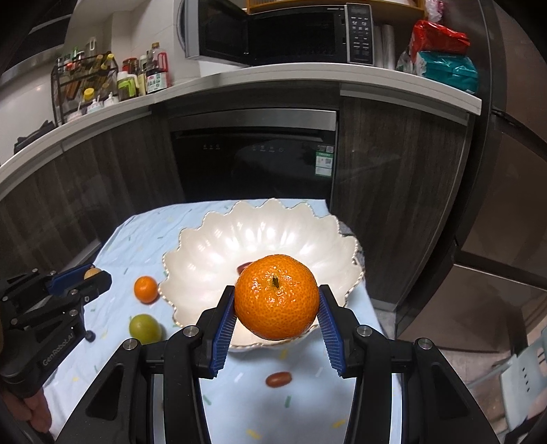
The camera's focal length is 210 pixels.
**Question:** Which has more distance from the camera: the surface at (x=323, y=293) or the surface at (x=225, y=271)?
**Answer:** surface at (x=225, y=271)

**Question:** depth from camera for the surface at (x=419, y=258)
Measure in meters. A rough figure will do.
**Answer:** 0.53

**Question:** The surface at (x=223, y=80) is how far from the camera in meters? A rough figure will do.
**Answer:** 0.46

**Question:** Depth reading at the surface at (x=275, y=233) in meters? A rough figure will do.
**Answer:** 0.39

